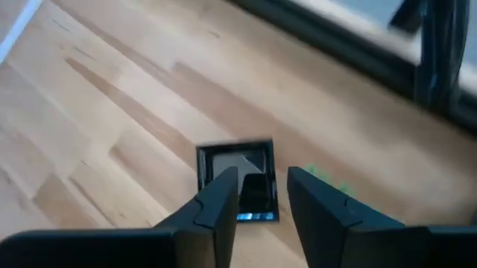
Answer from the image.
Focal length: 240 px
<question>Can you tell me the distance from the gripper's fingers to the square black mini plate near (x=247, y=155) in millimetres? Digits only.</question>
<answer>82</answer>
